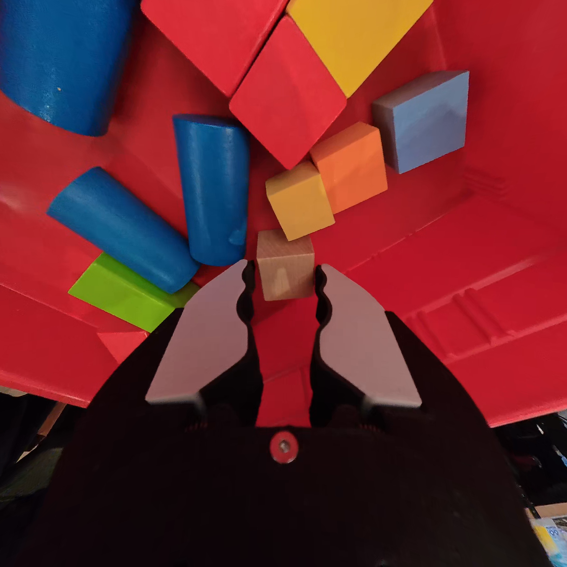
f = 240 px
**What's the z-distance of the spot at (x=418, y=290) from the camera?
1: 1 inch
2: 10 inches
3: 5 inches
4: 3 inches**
3: 5 inches

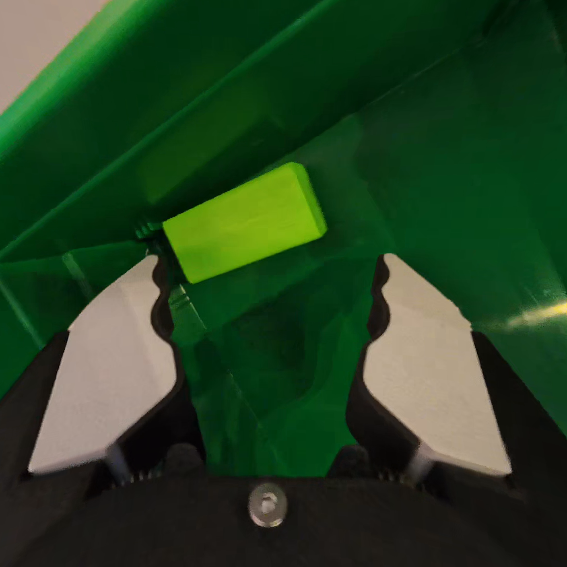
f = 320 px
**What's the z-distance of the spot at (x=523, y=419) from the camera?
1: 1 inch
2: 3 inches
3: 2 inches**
2: 3 inches

